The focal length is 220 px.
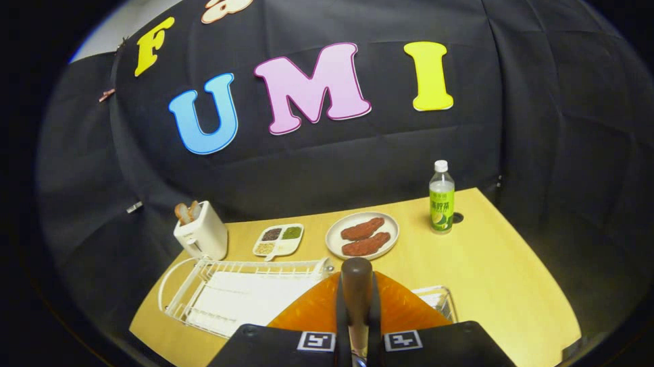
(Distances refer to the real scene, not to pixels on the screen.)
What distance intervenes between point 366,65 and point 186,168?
837 millimetres

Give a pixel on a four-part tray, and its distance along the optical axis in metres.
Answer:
(279, 240), 0.653 metres

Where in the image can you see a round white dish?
(334, 240)

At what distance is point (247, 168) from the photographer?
796 millimetres

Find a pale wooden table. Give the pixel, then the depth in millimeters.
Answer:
[496, 270], 335 millimeters

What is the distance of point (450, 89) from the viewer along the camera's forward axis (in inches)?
25.18

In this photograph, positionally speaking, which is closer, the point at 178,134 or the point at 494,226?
the point at 494,226

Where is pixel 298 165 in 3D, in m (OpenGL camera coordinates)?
(-0.101, 0.073, -0.784)

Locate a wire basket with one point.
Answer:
(439, 300)

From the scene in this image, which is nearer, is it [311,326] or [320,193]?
[311,326]

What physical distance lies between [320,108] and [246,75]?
0.303m

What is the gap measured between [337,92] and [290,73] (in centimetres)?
18.0

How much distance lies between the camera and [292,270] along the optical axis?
0.522m

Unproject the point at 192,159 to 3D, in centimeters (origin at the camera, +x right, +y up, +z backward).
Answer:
(-55.7, 11.0, -78.6)

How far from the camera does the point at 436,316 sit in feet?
0.239

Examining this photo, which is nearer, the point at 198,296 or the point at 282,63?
the point at 198,296

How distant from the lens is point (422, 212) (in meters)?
0.619

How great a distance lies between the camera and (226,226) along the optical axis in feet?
2.781

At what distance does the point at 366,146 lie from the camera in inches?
29.36

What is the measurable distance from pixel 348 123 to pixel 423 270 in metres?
0.559

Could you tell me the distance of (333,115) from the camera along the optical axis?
706 millimetres
